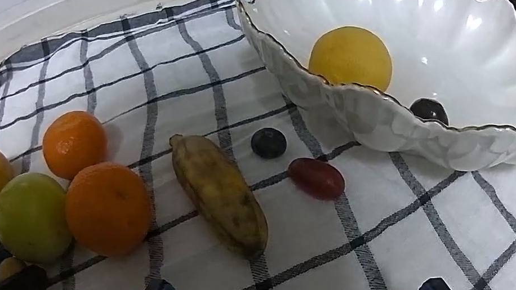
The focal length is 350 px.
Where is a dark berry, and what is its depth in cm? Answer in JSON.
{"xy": [267, 143], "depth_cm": 20.8}
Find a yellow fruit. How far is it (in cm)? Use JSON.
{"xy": [348, 54], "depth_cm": 19.6}
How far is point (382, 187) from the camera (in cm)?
20.1
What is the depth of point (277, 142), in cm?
20.8
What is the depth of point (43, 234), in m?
0.137
